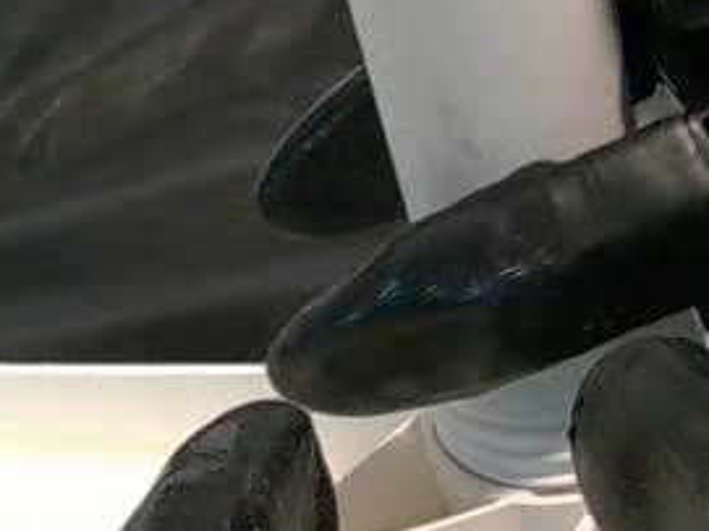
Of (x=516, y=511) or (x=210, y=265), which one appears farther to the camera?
(x=210, y=265)

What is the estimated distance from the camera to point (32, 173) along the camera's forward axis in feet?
1.34

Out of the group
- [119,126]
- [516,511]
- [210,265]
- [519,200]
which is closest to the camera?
[519,200]

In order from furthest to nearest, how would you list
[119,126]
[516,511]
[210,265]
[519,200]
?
[119,126]
[210,265]
[516,511]
[519,200]

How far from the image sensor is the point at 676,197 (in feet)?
0.43

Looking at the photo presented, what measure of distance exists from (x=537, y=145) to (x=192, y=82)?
1.024 feet

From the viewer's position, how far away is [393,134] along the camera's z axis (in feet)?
0.52

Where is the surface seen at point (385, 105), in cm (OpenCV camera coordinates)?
(0.5, -2.3, 15.6)

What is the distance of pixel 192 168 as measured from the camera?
0.37m

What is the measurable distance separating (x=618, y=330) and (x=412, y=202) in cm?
3.9

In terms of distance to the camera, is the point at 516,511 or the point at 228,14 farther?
the point at 228,14

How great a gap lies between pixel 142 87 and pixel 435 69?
32.2 cm

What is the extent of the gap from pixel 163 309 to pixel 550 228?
0.19 m

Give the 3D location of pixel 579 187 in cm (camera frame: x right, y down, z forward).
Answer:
(2.8, -1.0, 13.5)

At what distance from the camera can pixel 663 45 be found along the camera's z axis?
0.477 ft

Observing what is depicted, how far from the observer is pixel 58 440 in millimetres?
240

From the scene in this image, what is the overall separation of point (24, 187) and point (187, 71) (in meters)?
0.09

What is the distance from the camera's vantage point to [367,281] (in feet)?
0.48

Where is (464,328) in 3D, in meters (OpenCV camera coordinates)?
(0.014, 0.008, 0.137)

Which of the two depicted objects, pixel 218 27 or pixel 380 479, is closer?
pixel 380 479

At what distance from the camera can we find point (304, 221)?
20.3 cm

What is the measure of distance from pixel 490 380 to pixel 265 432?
59 millimetres

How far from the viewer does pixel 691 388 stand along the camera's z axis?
0.09 meters
